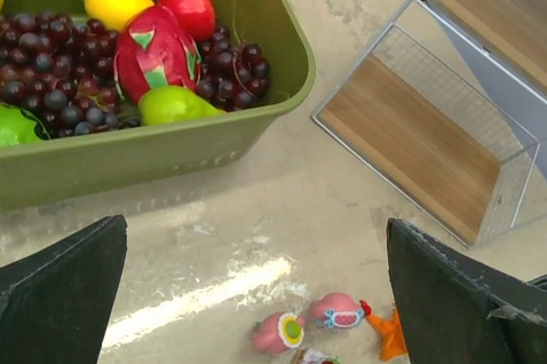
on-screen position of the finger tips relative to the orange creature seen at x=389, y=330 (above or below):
above
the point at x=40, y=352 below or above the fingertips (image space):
below
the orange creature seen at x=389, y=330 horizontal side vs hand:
right
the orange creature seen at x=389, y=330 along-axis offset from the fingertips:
4.2 inches
